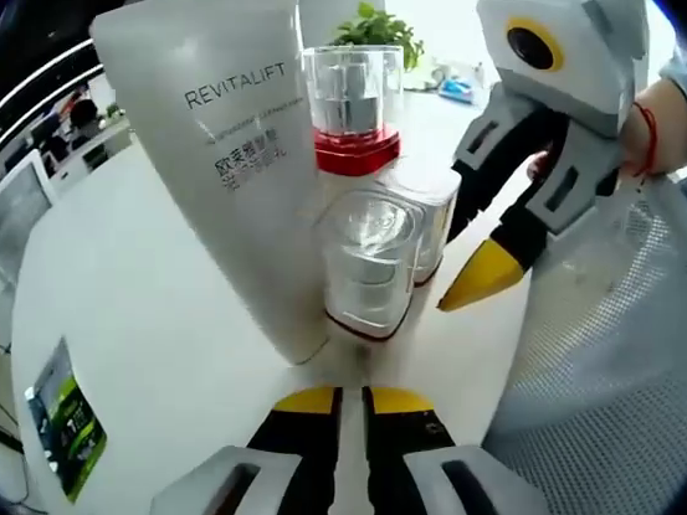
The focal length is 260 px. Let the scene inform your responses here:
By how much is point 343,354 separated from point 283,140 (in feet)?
0.456

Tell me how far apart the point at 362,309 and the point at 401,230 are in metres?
0.029

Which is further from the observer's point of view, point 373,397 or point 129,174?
point 129,174

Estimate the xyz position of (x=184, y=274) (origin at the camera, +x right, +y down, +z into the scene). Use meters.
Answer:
(-0.152, 0.015, 0.220)

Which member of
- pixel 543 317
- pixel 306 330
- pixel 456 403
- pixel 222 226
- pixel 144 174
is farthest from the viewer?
pixel 144 174

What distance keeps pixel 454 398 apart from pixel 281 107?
175mm

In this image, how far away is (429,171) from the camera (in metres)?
0.093

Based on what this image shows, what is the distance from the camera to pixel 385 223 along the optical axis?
3.08 inches

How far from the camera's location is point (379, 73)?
7.9 centimetres

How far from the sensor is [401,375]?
15.4cm

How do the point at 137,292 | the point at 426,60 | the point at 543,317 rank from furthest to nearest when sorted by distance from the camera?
1. the point at 426,60
2. the point at 137,292
3. the point at 543,317

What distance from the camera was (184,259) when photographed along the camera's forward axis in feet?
0.768

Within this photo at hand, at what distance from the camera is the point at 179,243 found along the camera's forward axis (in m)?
0.253

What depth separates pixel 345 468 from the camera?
0.114 metres

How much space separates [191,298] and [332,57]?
8.25 inches

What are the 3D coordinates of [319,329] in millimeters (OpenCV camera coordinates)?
(-12, 35, 126)

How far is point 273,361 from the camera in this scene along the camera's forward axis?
0.534ft

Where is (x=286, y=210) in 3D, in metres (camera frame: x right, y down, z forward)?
(-0.017, -0.014, 0.077)

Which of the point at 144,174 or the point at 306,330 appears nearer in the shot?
the point at 306,330

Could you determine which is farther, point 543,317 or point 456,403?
point 543,317

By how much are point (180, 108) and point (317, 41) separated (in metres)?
2.879

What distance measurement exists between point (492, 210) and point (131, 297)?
409mm

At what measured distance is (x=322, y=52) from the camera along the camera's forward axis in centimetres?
6.8
